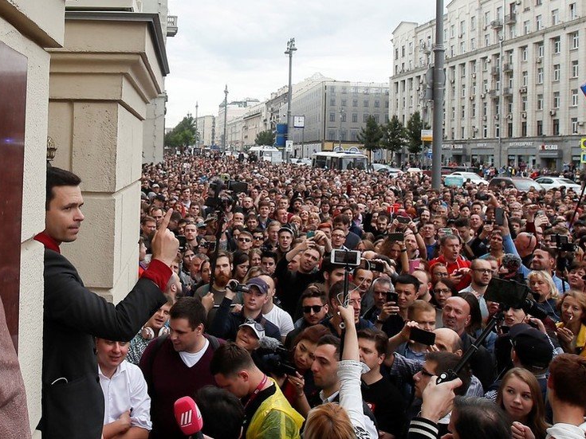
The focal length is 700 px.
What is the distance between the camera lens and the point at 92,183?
410 cm

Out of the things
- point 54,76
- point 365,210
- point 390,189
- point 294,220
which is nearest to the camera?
point 54,76

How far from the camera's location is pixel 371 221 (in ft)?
44.6

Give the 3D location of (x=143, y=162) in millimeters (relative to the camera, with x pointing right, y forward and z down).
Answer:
(-7425, 35098, -2819)

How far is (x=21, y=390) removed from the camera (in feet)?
6.17

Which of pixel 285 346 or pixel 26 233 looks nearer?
pixel 26 233

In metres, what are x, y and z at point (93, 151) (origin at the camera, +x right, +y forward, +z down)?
(-1.15, 4.08, -0.39)

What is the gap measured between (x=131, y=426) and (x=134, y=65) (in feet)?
6.96

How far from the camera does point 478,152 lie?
234ft

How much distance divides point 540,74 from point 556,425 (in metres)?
63.7

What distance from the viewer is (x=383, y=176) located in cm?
3547

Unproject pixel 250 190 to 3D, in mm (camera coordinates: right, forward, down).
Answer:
(-1188, 19813, -829)

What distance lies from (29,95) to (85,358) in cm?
109

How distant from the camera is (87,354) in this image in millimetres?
2821

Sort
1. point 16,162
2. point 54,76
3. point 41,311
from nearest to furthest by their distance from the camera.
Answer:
1. point 16,162
2. point 41,311
3. point 54,76

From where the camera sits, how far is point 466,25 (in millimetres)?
75115

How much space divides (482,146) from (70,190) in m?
70.8

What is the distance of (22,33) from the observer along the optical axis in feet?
7.40

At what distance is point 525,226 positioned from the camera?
11990 mm

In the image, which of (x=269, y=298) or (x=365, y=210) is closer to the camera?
(x=269, y=298)

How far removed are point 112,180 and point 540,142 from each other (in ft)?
203

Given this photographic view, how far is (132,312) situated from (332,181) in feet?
91.1

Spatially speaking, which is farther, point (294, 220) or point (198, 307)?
point (294, 220)
